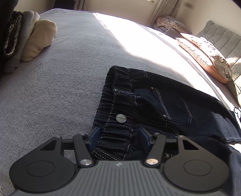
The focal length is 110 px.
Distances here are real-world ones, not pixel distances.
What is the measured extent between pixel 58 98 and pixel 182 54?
0.922 m

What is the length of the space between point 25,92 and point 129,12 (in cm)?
240.7

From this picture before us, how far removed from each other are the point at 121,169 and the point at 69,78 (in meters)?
0.221

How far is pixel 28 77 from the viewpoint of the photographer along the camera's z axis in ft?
0.630

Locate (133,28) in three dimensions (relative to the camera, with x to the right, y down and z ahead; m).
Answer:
(0.129, -0.613, 0.789)

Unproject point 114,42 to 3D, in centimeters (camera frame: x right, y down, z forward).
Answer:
(-1.9, -26.1, 43.8)

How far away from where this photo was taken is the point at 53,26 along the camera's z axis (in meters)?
0.240

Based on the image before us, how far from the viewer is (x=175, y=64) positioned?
49.3 cm

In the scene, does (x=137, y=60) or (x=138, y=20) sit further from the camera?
(x=138, y=20)

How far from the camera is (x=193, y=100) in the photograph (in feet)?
1.000

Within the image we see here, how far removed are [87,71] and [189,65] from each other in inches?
25.79

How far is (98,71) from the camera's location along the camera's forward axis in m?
0.268

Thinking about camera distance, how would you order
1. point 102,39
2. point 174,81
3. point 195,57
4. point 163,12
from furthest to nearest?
point 163,12 → point 195,57 → point 102,39 → point 174,81

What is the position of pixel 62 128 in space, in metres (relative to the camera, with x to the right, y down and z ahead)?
(-0.087, 0.041, 0.153)

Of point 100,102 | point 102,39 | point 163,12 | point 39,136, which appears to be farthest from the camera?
point 163,12

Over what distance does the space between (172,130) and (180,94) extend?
0.141 metres

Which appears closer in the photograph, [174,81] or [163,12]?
[174,81]

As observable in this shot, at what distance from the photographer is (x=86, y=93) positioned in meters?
0.212

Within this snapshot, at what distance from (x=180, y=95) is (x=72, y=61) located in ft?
1.048

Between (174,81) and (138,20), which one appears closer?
(174,81)

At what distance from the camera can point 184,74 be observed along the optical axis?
17.49 inches

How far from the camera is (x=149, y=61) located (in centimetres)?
40.0

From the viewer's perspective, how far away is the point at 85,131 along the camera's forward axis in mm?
163
